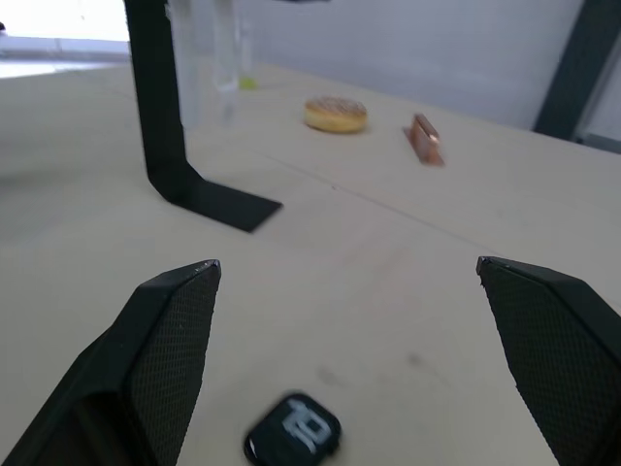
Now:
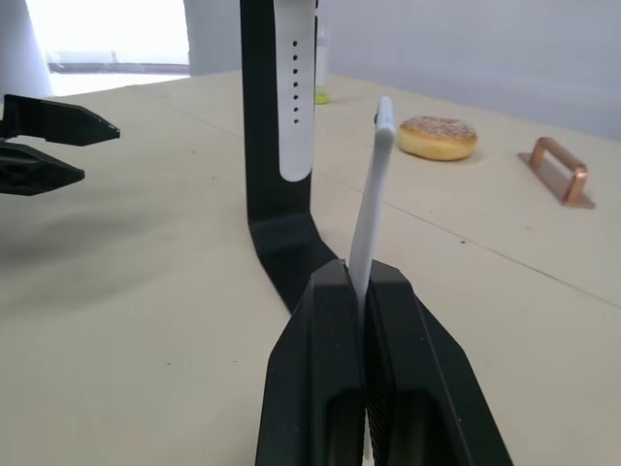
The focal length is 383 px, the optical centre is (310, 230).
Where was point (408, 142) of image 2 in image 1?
[311, 118]
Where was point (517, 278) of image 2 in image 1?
[364, 209]
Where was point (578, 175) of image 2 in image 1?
[431, 139]
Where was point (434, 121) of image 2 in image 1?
[332, 101]
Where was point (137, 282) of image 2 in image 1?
[72, 214]
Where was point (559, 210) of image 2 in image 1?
[419, 167]
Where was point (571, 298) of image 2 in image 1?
[398, 220]
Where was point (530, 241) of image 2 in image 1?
[385, 187]
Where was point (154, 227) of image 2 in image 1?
[88, 179]
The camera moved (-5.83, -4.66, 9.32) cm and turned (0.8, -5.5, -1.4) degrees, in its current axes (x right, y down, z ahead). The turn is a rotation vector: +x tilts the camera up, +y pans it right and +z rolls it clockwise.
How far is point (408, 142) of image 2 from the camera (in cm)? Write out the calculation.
Match in image 1: (311, 118)
Lens distortion: small
Corrected for the turn = (311, 118) rotated by (-0.8, 5.5, 1.4) degrees = (350, 124)
Disparity in x = 350 - 408 = -58 px
Pixels from centre = 350 - 310 = 40 px
Depth = (focal length * move right - pixels from centre * move ahead) / disparity = (383 * (-5.83) - 40 * 9.32) / (-58) = (-2232.89 - 372.8) / (-58) = -2605.69 / (-58) = 44.9 cm
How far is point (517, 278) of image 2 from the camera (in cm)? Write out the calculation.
Match in image 1: (364, 209)
Lens distortion: small
Corrected for the turn = (364, 209) rotated by (-0.8, 5.5, 1.4) degrees = (403, 216)
Disparity in x = 403 - 517 = -114 px
Pixels from centre = 403 - 310 = 93 px
Depth = (focal length * move right - pixels from centre * move ahead) / disparity = (383 * (-5.83) - 93 * 9.32) / (-114) = (-2232.89 - 866.76) / (-114) = -3099.65 / (-114) = 27.2 cm
